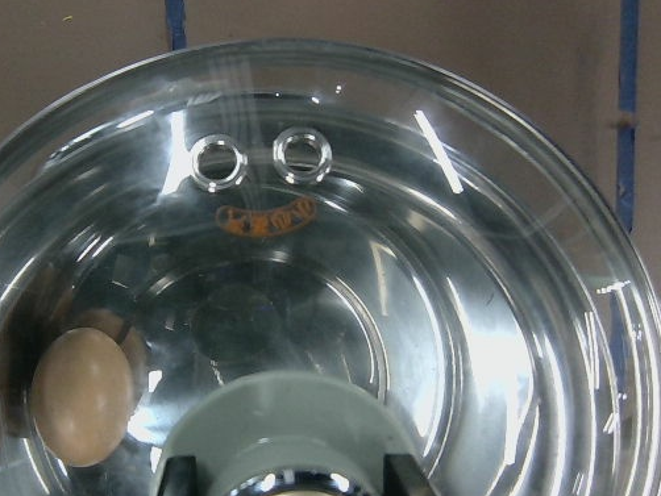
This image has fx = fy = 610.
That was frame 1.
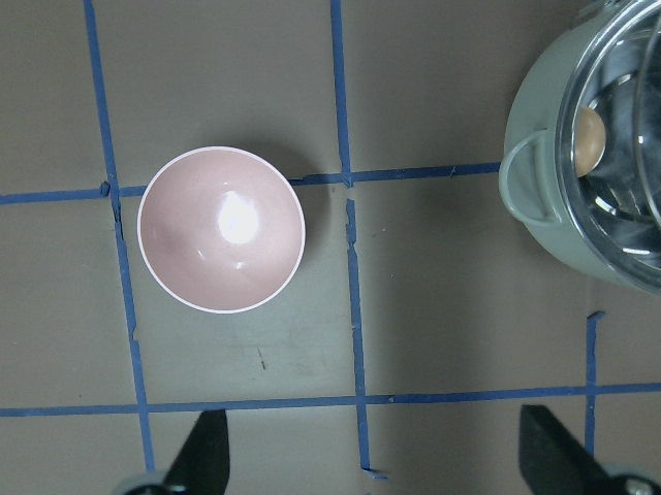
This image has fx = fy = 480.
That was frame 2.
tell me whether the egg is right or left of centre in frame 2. Right.
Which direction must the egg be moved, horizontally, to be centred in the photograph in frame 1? Right.
